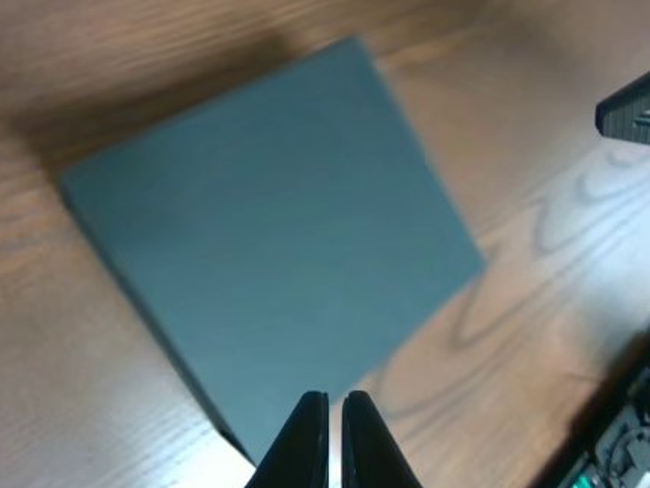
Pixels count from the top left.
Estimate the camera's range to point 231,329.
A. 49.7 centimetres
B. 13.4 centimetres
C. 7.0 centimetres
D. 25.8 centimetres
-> D. 25.8 centimetres
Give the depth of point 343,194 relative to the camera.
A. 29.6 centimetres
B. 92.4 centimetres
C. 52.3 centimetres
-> A. 29.6 centimetres
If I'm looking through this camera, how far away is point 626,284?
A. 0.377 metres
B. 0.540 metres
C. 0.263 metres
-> B. 0.540 metres
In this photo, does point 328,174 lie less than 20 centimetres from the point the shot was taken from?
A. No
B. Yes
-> A. No
